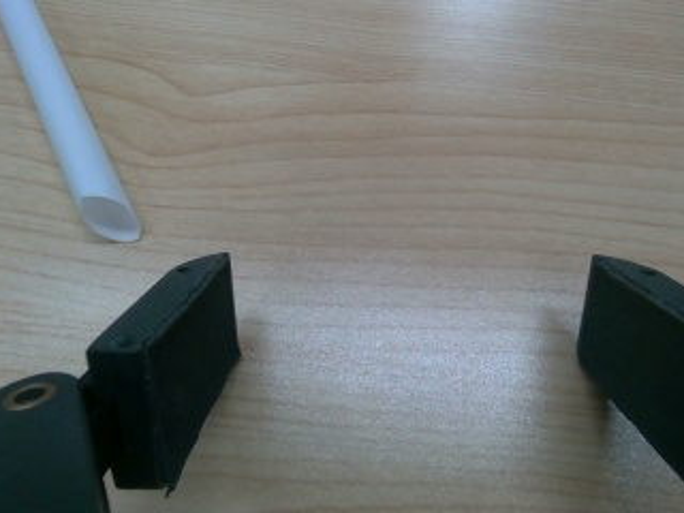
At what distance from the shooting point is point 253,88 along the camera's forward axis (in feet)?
0.481

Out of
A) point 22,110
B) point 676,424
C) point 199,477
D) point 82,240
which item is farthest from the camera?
point 22,110

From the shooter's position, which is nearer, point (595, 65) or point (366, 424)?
point (366, 424)

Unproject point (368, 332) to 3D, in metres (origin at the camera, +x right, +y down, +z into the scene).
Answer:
(0.006, 0.018, 0.107)

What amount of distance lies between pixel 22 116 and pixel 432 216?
0.416 ft

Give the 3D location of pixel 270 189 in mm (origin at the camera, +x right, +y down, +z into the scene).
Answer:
(-19, -18, 128)

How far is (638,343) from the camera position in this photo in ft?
0.240

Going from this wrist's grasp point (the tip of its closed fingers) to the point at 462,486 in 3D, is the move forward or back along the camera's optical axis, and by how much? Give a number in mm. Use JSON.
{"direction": "back", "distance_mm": 22}

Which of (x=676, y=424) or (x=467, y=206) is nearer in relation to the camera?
(x=676, y=424)

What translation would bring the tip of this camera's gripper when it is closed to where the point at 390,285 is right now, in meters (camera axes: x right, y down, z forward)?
(-0.003, -0.001, 0.001)

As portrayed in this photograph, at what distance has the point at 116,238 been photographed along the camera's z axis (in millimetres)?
121

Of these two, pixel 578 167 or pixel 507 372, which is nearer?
pixel 507 372

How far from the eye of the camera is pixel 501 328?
0.348ft

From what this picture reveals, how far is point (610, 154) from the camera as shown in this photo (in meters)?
0.129

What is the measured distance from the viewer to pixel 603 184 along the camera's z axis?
0.124m

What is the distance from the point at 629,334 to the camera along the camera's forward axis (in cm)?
7.5

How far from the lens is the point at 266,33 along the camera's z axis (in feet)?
0.524

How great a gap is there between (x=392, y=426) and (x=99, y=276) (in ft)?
0.259

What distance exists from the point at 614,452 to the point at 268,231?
0.093 metres

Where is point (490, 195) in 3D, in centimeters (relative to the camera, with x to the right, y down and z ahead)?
(4.0, -1.7, 12.4)

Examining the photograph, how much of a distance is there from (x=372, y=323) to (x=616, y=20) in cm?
14.2

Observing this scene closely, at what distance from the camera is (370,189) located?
0.126 m

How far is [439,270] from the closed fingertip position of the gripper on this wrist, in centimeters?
1.1

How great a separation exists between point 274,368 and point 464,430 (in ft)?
0.141

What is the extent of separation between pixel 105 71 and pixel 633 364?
0.167 metres

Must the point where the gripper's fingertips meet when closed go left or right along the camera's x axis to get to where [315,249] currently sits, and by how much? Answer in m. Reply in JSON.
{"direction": "left", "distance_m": 0.021}

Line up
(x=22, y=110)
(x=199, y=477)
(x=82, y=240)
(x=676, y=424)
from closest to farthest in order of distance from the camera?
(x=676, y=424) < (x=199, y=477) < (x=82, y=240) < (x=22, y=110)
